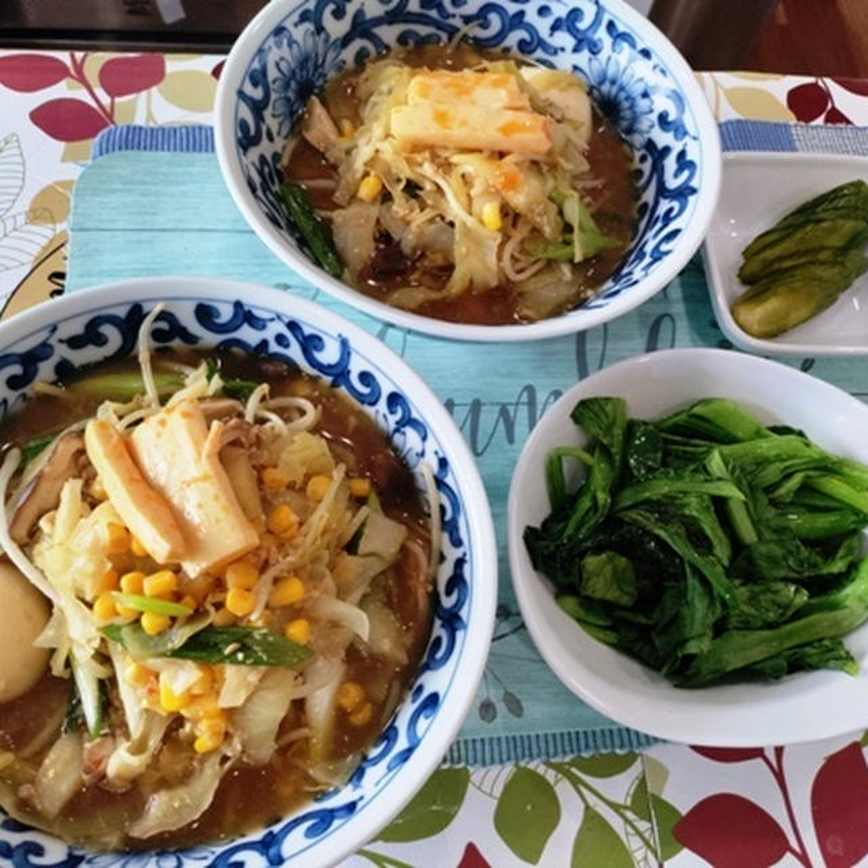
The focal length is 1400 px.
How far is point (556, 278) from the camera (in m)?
0.662
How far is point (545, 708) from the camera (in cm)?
58.9
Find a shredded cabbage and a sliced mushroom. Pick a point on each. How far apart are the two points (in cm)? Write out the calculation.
Shredded cabbage: at (181, 800), depth ≈ 52.1 cm
Sliced mushroom: at (46, 486), depth ≈ 54.0 cm
Offset in the image plane ≈ 12.9 cm
Depth offset = 54.0 - 52.1 = 1.9 cm
Total distance = sqrt(offset in the image plane^2 + depth offset^2) = sqrt(12.9^2 + 1.9^2) = 13.0 cm
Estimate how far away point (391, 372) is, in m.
0.551
